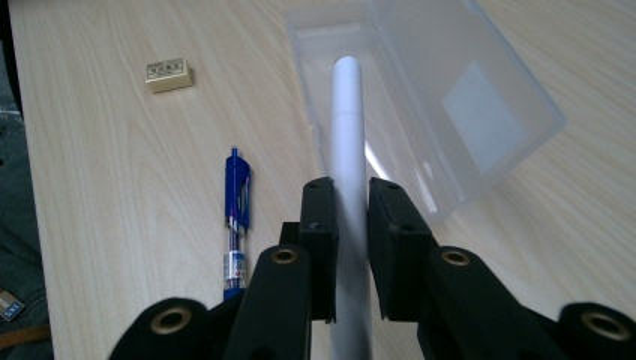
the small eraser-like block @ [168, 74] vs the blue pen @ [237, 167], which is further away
the small eraser-like block
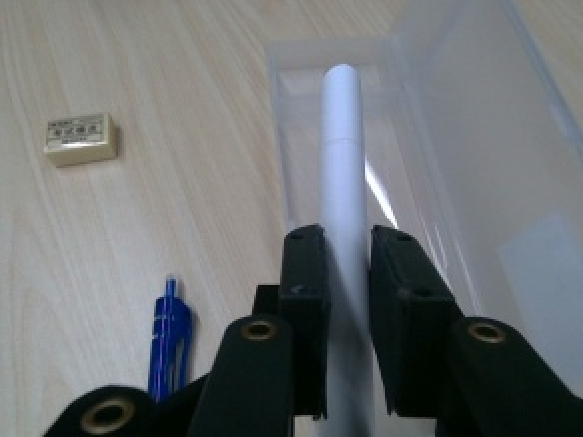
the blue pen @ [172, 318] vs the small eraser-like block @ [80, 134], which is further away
the small eraser-like block
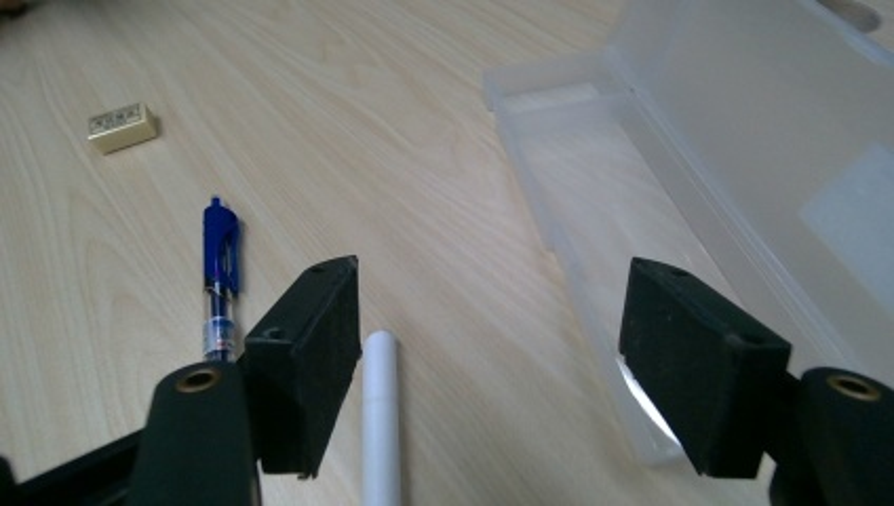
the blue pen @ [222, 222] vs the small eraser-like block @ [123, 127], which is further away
the small eraser-like block
